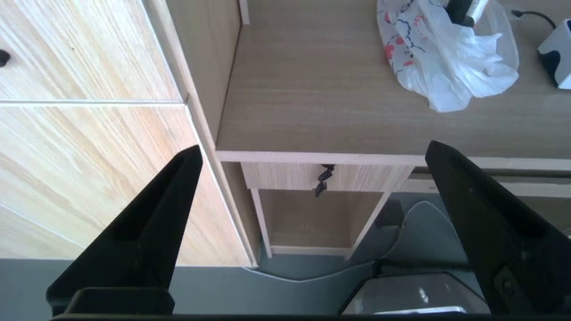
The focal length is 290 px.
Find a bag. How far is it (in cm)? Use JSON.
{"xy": [452, 65], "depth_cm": 41.5}
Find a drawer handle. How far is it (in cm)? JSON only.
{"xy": [326, 175], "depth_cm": 46.1}
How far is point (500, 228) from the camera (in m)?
0.08
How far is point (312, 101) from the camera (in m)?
0.48
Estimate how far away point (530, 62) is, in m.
0.55
